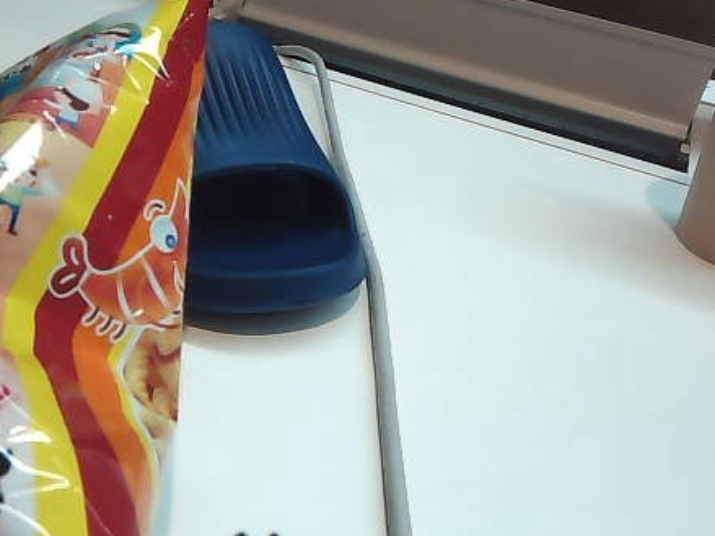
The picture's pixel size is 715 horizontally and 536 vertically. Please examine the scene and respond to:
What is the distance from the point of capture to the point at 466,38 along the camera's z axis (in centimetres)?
59.1

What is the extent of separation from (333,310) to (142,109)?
6.32 inches

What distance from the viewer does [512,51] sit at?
583 mm

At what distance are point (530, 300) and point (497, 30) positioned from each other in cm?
30.0

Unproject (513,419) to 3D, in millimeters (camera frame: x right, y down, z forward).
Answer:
(61, 59, 294)

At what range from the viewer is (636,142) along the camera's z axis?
20.88 inches

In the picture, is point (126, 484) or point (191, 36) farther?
point (191, 36)

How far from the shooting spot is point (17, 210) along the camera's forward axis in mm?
154

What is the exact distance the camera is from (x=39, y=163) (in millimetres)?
161

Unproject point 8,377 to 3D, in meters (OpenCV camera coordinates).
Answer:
(-0.062, 0.019, 0.130)

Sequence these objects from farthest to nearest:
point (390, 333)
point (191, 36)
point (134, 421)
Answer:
1. point (390, 333)
2. point (191, 36)
3. point (134, 421)

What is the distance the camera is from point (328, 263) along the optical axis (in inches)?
12.22

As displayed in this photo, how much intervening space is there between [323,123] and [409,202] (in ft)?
0.329

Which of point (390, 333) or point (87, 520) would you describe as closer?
point (87, 520)

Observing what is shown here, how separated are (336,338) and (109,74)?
0.162 metres

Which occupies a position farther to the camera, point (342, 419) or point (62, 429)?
point (342, 419)

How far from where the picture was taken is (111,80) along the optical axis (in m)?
0.184

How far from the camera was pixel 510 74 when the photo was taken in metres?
0.591

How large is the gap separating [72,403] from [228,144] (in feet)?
0.650

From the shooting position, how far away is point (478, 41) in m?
0.589

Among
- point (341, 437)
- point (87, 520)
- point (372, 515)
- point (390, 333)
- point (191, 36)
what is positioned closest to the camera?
point (87, 520)

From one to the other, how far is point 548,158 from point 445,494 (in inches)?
11.22

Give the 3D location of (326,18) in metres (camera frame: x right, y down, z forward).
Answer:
(-0.026, -0.211, 0.625)
